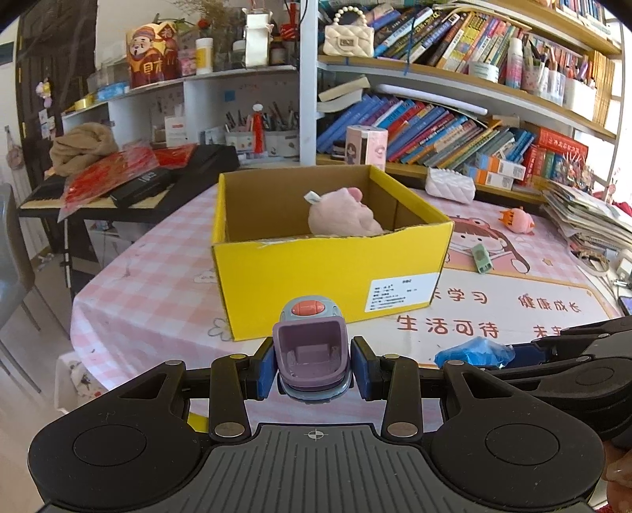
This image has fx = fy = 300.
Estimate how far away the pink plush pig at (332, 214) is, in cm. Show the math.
Real size ≈ 7.5 cm
Edges: (308, 217), (371, 210)
Size in the image = √((371 - 308)² + (217 - 210)²) = 63 px
Distance = focal length × real size / size in the image = 300 × 7.5 / 63 = 35.7 cm
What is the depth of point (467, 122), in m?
0.680
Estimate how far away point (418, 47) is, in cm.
57.7
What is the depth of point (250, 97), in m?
0.935
